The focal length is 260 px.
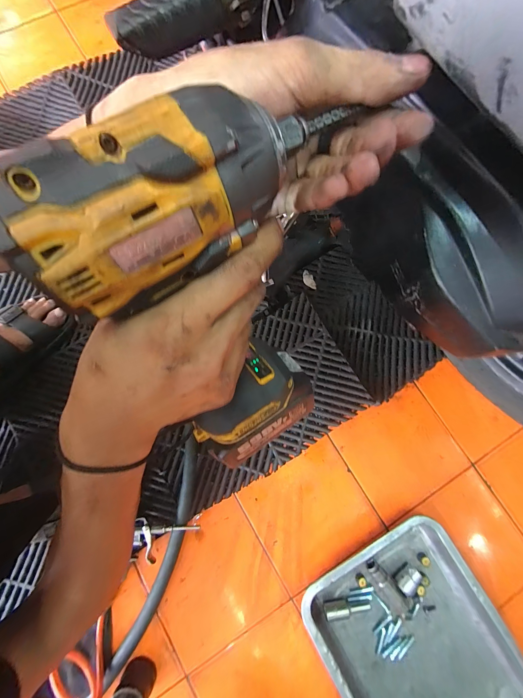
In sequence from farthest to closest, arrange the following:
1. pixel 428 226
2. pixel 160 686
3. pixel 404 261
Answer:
pixel 160 686
pixel 404 261
pixel 428 226

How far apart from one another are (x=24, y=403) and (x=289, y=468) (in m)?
0.501

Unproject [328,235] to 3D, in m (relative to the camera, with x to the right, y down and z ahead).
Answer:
(0.147, -0.247, 0.558)

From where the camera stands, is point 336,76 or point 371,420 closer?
point 336,76

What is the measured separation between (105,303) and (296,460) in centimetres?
45.7

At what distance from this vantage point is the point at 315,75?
0.116 metres

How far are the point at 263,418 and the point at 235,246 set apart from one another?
15.1 cm

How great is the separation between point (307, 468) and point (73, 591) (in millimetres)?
355

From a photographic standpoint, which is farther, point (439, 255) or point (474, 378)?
point (474, 378)

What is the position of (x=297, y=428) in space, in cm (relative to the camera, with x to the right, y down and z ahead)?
(6.6, 14.8, 47.8)

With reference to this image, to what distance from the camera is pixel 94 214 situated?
0.274 ft

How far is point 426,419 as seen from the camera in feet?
1.605

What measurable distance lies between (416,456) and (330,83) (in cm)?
54.7

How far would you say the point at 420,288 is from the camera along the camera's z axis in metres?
0.203

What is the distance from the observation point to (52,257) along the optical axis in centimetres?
8.4

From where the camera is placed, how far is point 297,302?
511 millimetres

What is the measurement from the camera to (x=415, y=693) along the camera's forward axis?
410 mm

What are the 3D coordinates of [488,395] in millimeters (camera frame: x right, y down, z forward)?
(362, 74, 410)

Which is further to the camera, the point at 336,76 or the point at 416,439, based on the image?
the point at 416,439

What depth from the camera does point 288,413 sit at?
9.76 inches

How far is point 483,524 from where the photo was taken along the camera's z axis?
1.729 feet

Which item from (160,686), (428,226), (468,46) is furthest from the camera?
(160,686)
